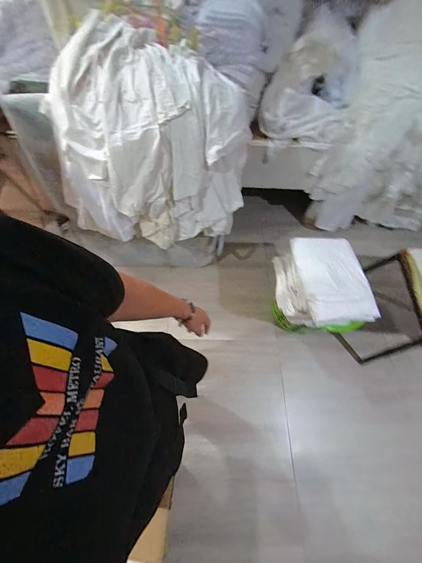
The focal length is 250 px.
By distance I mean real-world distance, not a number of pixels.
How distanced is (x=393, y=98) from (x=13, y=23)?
145.9 cm

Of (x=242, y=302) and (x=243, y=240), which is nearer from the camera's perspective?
(x=242, y=302)

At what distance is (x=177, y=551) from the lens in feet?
3.476

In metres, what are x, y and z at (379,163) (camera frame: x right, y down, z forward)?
(0.796, -0.576, 1.225)

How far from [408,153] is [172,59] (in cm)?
109.9

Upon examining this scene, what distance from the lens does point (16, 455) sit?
0.131 m

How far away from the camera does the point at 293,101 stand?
1.090m

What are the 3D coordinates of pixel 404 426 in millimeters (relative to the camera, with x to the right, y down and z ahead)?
(912, 682, 1309)

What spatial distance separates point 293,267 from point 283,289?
4.11 inches

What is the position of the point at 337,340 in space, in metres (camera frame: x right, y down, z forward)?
(0.686, 0.313, 1.445)

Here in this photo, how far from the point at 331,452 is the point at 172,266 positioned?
120.8 centimetres

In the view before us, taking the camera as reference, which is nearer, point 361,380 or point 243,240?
point 361,380

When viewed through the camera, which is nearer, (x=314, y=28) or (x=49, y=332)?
(x=49, y=332)

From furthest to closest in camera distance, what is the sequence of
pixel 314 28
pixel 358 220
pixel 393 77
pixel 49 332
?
pixel 358 220, pixel 314 28, pixel 393 77, pixel 49 332

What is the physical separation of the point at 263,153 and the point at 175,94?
0.623 m

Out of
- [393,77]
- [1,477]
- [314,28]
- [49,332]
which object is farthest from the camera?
[314,28]

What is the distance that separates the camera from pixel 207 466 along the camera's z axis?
1.190 m

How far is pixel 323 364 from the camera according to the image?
4.612 feet

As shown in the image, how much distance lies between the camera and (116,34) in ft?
2.274

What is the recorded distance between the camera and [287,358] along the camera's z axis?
1400 mm

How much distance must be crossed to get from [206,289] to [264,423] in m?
0.741

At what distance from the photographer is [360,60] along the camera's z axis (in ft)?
4.172

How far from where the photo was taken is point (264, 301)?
1.519m
